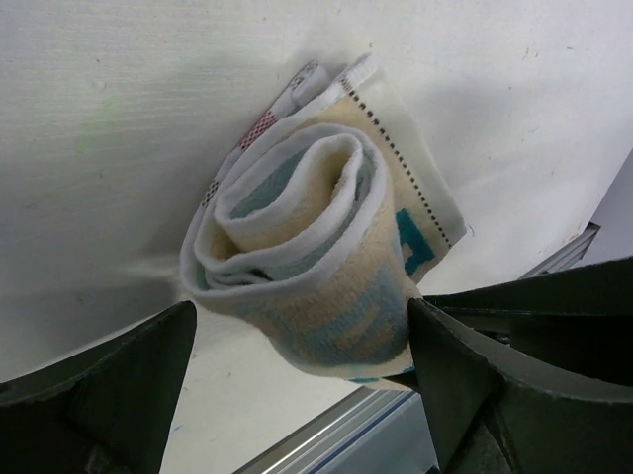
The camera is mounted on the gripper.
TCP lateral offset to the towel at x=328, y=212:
Right by 1.0 cm.
